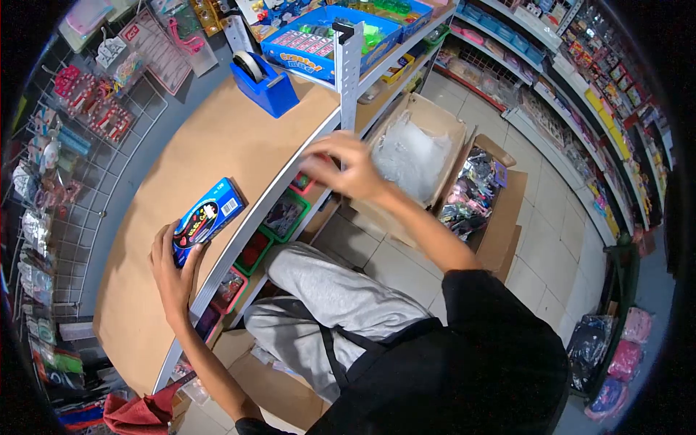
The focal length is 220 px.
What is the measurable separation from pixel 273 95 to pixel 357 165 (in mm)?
194

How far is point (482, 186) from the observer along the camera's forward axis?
2.189 feet

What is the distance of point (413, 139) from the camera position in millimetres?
697

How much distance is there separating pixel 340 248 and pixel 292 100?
819 millimetres

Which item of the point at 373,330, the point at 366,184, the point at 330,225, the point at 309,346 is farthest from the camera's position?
the point at 330,225

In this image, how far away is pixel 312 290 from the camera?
0.483 m

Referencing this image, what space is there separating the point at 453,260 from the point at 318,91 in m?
0.396

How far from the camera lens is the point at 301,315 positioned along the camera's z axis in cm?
62.1

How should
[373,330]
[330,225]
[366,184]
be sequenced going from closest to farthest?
[366,184], [373,330], [330,225]

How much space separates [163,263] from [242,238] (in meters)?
0.149

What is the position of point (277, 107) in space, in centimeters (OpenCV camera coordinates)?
(-11.4, -20.6, 35.5)

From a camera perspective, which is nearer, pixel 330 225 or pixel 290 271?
pixel 290 271

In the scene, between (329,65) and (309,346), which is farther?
(309,346)

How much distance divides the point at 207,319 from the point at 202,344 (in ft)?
0.890

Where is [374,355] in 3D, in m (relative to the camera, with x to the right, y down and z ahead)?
(0.069, 0.279, 0.403)

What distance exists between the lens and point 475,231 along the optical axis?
664mm

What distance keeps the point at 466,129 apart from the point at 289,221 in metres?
0.620

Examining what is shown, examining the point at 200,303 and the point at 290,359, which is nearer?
the point at 200,303

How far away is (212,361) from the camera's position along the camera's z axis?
0.917 feet

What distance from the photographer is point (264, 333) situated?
1.809 ft

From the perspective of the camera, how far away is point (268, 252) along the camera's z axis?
0.562 metres

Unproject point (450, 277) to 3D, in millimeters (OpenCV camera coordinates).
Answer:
(181, 92, 327)

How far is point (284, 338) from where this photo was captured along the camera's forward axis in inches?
20.73
